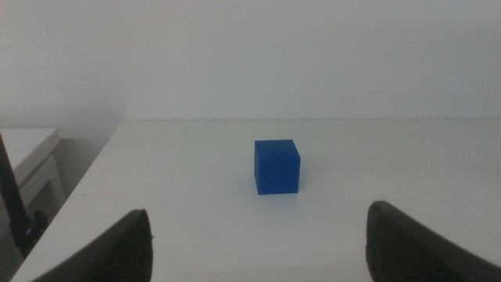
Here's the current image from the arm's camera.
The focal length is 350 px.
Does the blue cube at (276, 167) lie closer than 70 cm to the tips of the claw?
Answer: yes
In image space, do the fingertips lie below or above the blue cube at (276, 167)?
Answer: below
